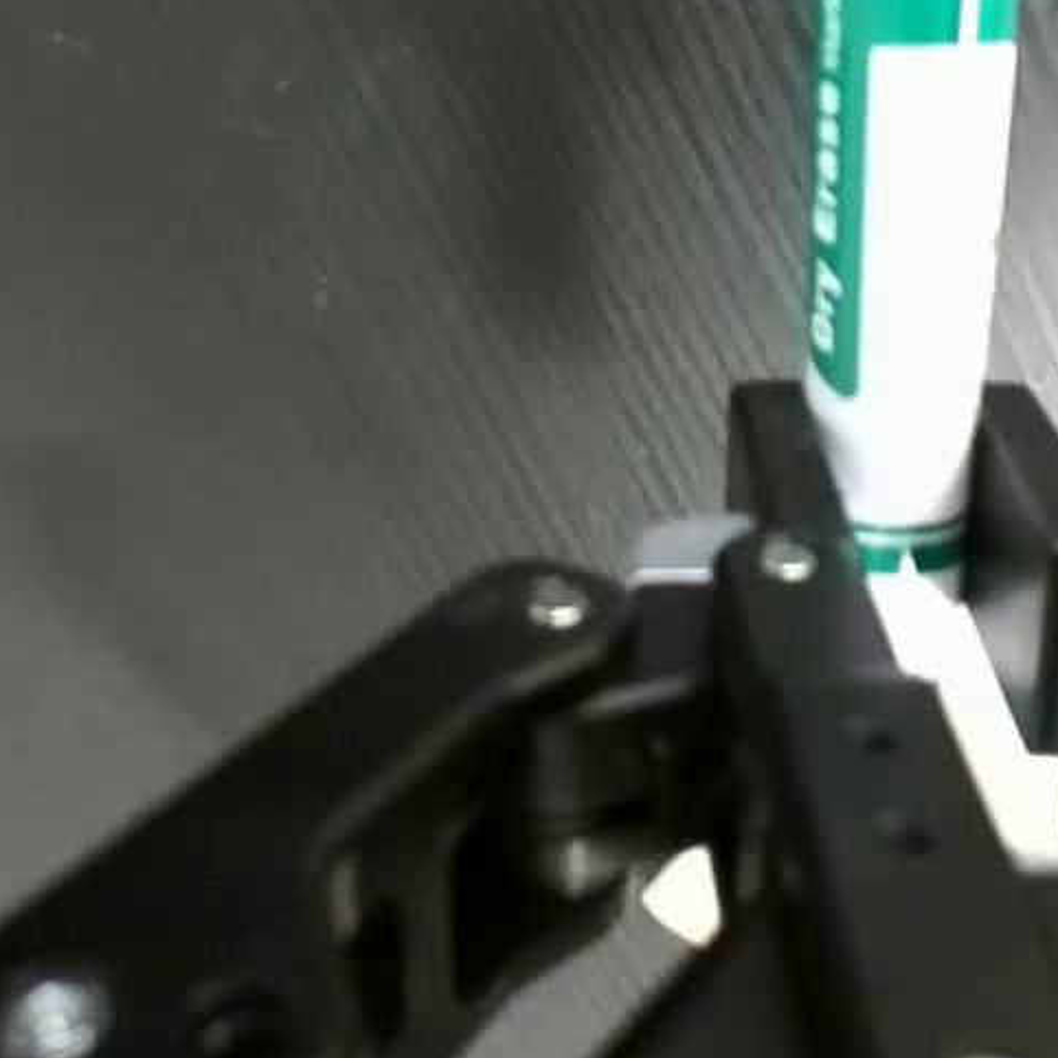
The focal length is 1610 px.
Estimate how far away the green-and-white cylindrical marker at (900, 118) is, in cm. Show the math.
Real size ≈ 1.7 cm
Endpoints: (816, 117), (1009, 121)
Apparent size = sqrt((1009 - 816)^2 + (121 - 117)^2) = 193 px
Depth = focal length * real size / apparent size = 1610 * 1.7 / 193 = 14.2 cm
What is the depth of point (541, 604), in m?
0.119
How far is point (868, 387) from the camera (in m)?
0.153
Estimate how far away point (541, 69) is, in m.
0.236
